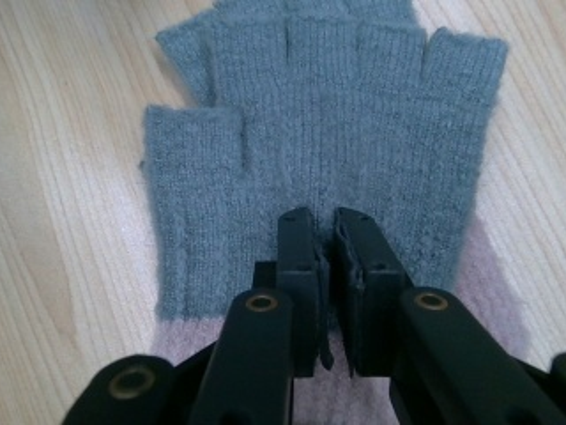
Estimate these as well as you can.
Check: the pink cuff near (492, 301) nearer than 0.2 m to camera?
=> yes
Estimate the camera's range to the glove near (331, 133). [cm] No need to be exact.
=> around 11 cm
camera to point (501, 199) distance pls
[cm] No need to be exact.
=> around 14 cm
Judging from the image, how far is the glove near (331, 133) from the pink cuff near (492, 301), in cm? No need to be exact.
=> around 9 cm
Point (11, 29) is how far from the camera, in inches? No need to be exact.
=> around 6 in
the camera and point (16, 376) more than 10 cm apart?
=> yes
